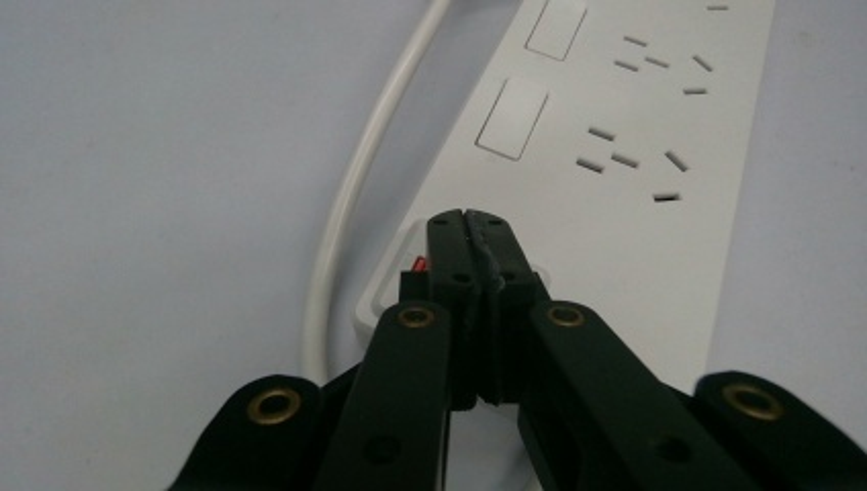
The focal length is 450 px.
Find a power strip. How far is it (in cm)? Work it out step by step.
Location: (594, 150)
Edge pixels: (444, 144), (735, 199)
Apparent span = √((735 - 444)² + (199 - 144)²) = 296 px
Real span ≈ 8.6 cm
Depth = focal length × real span / apparent span = 450 × 8.6 / 296 = 13.1 cm
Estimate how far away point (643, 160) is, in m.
0.131
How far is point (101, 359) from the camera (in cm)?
12.6
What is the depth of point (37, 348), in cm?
12.6
